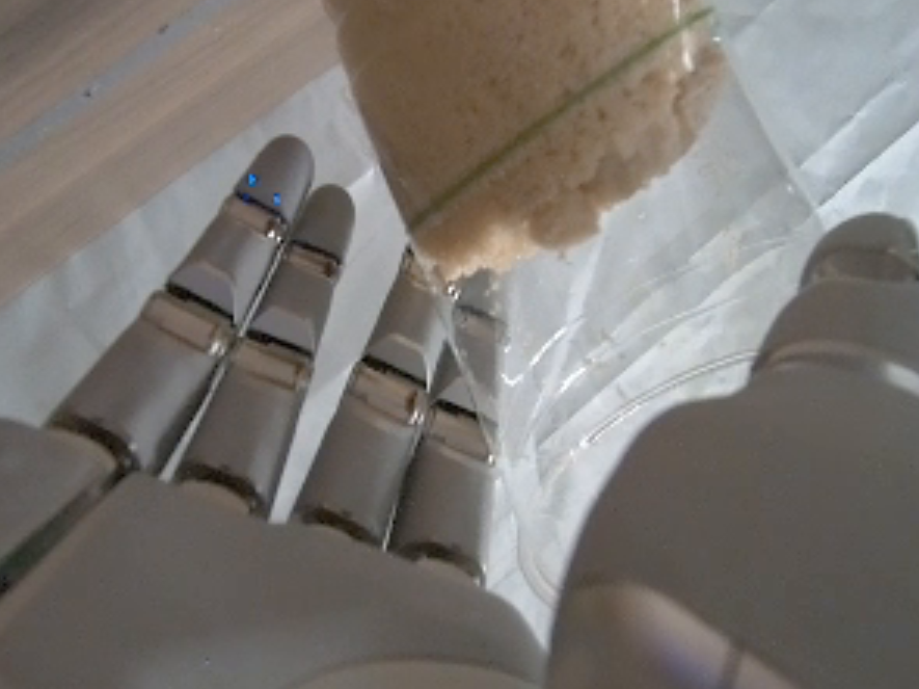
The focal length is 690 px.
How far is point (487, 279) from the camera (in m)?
0.12
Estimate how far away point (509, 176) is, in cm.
10.6
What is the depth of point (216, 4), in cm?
25.1
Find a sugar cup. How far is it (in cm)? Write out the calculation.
Pixel: (549, 57)
Opposite edges: (412, 237), (762, 124)
Size in pixels = sqrt((762 - 412)^2 + (237 - 124)^2) = 368 px
Actual size: about 5.6 cm
Depth = focal length * actual size / size in pixels = 690 * 5.6 / 368 = 10.5 cm
